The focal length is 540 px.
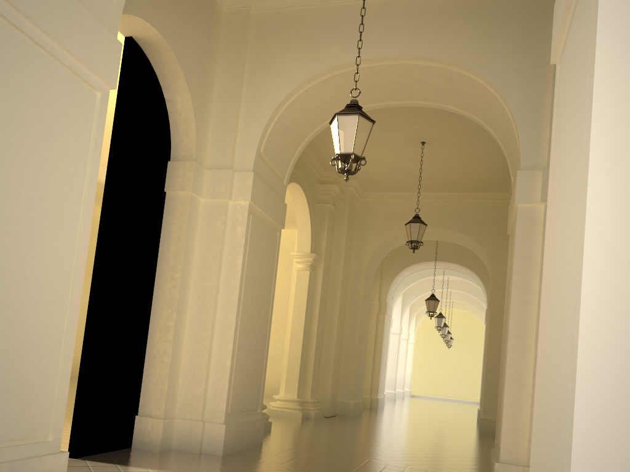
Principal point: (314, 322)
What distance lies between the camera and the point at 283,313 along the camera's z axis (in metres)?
21.2

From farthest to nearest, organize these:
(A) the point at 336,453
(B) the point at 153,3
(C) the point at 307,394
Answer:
(C) the point at 307,394 > (A) the point at 336,453 > (B) the point at 153,3

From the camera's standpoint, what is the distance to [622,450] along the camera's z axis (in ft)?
6.89

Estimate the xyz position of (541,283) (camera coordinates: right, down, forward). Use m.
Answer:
(2.68, -0.45, 6.39)

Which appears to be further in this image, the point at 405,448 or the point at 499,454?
the point at 405,448

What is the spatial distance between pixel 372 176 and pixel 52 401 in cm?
1176

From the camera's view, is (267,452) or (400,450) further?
(400,450)

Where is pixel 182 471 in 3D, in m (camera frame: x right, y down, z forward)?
(-1.51, 1.70, 6.14)

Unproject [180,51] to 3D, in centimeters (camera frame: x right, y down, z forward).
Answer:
(-174, -350, 698)

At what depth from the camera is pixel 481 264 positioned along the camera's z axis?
1934 cm

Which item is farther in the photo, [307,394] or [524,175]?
[307,394]

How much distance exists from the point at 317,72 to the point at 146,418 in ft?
17.6

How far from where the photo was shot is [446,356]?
4085cm

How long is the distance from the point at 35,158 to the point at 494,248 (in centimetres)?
1302

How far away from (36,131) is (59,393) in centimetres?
204

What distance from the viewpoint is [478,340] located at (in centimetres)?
4035

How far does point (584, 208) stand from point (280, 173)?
696 centimetres

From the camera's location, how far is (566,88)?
311cm

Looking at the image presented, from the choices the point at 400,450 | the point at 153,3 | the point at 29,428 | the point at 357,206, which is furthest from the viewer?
the point at 357,206

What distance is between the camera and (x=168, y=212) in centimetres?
755

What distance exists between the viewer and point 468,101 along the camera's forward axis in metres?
7.84

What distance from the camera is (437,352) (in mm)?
41071

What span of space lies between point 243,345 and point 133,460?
224 cm
